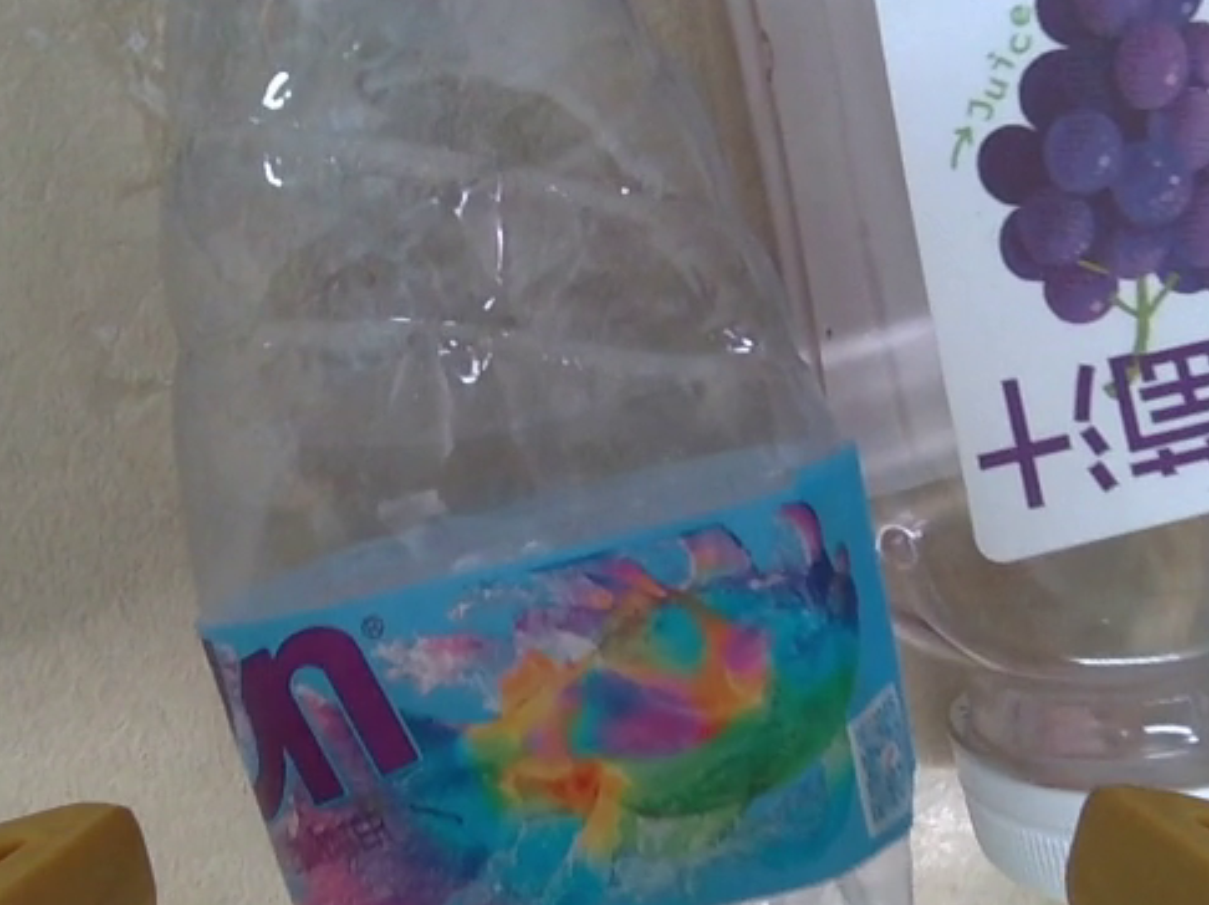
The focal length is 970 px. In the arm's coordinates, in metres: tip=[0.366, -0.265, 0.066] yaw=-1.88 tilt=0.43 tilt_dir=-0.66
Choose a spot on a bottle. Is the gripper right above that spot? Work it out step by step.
Bottle: at (548, 640)
Going straight down, the gripper lands at: (600, 837)
Error right in the picture ~ -0.005 m
Error up in the picture ~ 0.020 m
Picture right, in the arm's axes = (cos(yaw), sin(yaw)) = (cos(-1.88), sin(-1.88)) = (-0.304, -0.953)
Picture up, in the arm's axes = (-sin(yaw), cos(yaw)) = (0.953, -0.304)
Move = error right * picture right + error up * picture up = -0.005 * (-0.304, -0.953) + 0.020 * (0.953, -0.304) = (0.021, -0.001) m
Target = tip + move = (0.366, -0.265) + (0.021, -0.001) = (0.387, -0.266) m
Length of the move = sqrt(0.021**2 + (-0.001)**2) = 0.021 m
Lined up (within 0.02 m)? 0.021 >= 0.02, so no
